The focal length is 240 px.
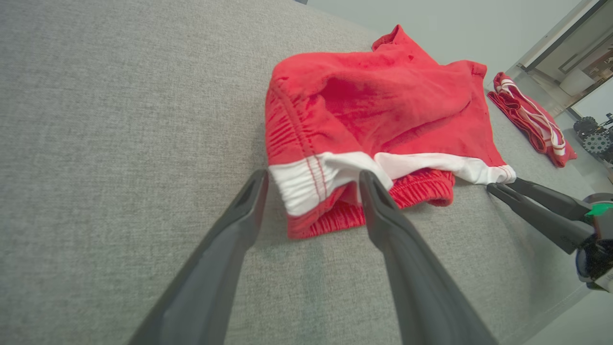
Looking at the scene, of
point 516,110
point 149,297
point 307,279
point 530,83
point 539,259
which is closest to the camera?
point 149,297

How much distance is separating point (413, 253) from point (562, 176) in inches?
17.85

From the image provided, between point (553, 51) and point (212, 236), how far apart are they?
471.0cm

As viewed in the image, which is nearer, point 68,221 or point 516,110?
point 68,221

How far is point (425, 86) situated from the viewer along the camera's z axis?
0.569 feet

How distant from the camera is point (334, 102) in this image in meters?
0.129

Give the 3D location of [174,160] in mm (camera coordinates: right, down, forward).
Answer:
(-71, -3, 123)

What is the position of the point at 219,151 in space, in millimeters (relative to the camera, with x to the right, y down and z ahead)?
(-51, -9, 136)

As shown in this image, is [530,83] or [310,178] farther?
[530,83]

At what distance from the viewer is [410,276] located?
0.065 m

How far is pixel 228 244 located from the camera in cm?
7.2

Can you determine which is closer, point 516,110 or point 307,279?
point 307,279

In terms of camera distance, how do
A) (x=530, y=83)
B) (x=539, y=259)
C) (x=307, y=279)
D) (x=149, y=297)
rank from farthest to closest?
(x=530, y=83) → (x=539, y=259) → (x=307, y=279) → (x=149, y=297)

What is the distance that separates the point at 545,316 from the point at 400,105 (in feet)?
0.755

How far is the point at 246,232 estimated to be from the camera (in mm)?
81

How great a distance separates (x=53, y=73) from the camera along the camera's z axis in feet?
0.395

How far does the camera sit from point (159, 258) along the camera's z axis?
100mm

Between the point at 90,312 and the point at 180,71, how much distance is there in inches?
5.54

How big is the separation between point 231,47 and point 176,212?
0.479 ft

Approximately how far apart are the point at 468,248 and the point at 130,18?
312 mm

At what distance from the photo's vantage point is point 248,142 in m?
0.147

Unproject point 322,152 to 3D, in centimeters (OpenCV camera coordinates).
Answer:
(0.7, -0.7, 10.8)

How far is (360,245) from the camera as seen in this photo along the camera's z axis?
0.142 metres
